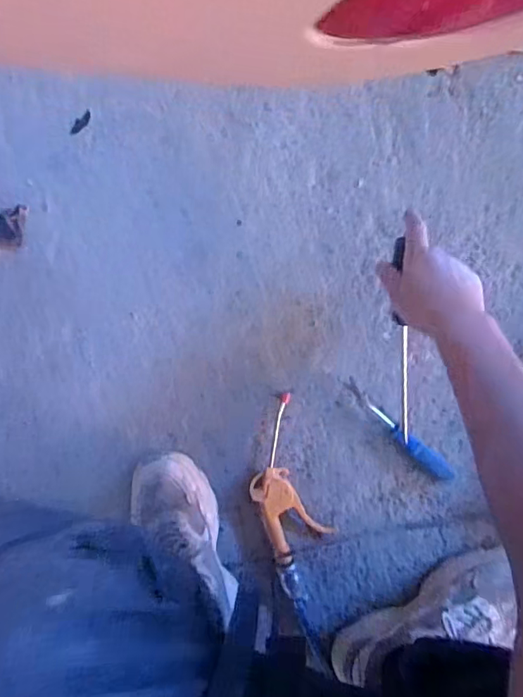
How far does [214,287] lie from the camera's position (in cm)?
64.3

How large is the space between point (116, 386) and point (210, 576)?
27.1 cm

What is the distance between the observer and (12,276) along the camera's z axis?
26.01 inches

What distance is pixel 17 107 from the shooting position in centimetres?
63.7

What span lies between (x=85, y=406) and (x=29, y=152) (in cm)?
33.7

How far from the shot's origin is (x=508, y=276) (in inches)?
24.85

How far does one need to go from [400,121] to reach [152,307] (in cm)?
39.0

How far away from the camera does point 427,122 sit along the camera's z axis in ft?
2.025

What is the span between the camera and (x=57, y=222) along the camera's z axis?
0.650 meters

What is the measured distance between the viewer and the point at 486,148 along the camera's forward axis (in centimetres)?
61.9

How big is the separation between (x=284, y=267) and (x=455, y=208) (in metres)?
0.227

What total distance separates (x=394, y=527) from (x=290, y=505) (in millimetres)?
147

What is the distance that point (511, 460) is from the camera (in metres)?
0.378

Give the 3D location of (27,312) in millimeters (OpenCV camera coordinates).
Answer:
(-312, -48, 665)

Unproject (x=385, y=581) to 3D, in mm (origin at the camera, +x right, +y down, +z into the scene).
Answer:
(169, 317, 678)

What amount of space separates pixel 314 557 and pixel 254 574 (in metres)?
0.083

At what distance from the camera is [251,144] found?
626 millimetres

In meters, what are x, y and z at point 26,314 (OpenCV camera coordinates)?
(-0.313, -0.045, 0.666)
